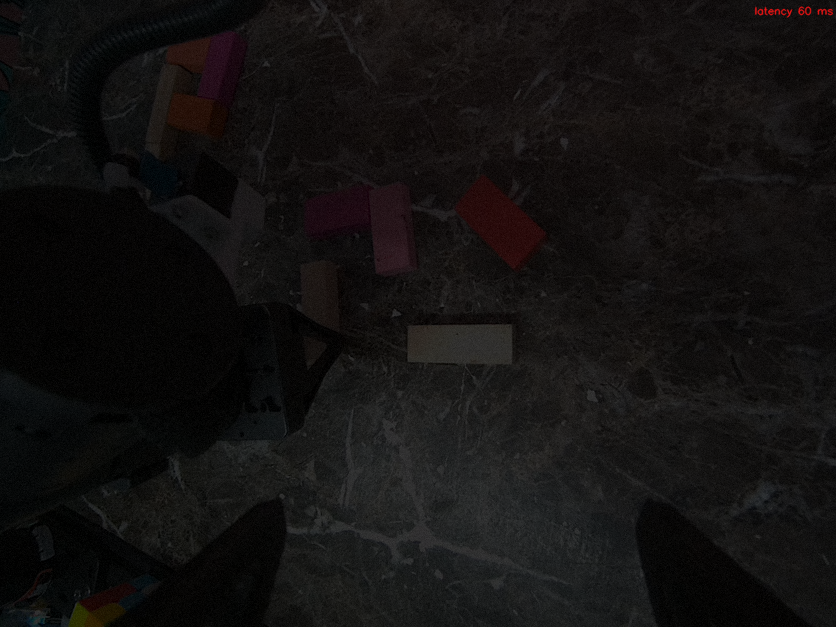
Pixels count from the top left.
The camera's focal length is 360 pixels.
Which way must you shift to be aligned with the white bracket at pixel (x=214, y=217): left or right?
Left
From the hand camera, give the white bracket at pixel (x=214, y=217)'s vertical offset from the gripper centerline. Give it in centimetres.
Up: 4.5 centimeters
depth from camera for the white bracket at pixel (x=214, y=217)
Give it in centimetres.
19.2 centimeters
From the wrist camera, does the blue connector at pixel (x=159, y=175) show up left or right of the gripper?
Left
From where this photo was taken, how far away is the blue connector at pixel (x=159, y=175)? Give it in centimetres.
18.0 centimeters
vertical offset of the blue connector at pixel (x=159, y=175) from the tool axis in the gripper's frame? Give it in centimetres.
Up: 6.5 centimeters
